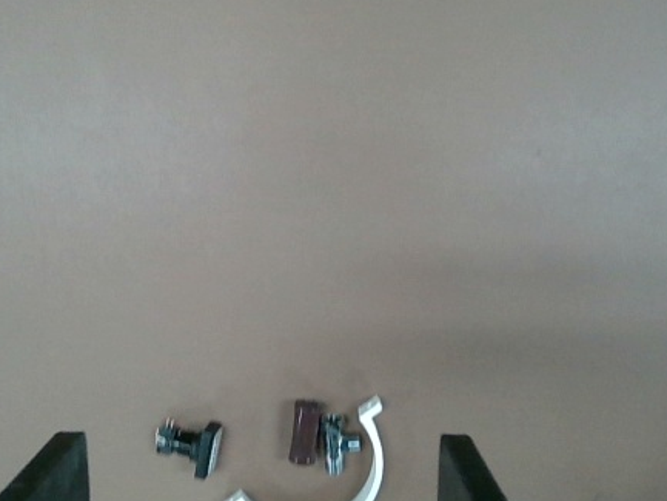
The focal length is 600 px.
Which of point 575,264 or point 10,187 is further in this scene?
point 575,264

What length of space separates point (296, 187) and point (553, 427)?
377 mm

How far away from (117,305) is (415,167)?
336 mm

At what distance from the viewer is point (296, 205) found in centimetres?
60.8

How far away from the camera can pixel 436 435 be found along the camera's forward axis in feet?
2.11

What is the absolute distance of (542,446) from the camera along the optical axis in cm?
65.6

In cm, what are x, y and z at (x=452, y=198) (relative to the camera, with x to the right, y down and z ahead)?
(12.1, -5.4, 62.3)

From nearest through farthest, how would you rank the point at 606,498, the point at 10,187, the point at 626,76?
the point at 10,187 → the point at 626,76 → the point at 606,498

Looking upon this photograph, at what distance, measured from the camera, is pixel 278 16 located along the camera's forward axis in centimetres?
58.9

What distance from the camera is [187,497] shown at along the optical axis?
62.4 centimetres

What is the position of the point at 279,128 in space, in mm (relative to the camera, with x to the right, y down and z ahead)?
(-55, -123, 599)

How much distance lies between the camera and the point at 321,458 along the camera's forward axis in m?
0.63

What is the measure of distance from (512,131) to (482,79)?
0.202ft

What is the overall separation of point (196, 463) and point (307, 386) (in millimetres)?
135

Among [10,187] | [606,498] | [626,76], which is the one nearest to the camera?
[10,187]

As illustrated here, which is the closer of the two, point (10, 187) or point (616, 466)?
point (10, 187)

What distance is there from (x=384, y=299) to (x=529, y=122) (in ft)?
0.77

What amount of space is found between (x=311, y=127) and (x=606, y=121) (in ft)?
1.00

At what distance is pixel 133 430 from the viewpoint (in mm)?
613

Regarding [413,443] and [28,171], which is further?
[413,443]

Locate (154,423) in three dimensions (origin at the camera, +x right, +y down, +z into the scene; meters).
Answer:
(-0.187, 0.180, 0.614)

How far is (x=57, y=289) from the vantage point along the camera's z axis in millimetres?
593

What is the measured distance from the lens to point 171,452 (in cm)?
60.2
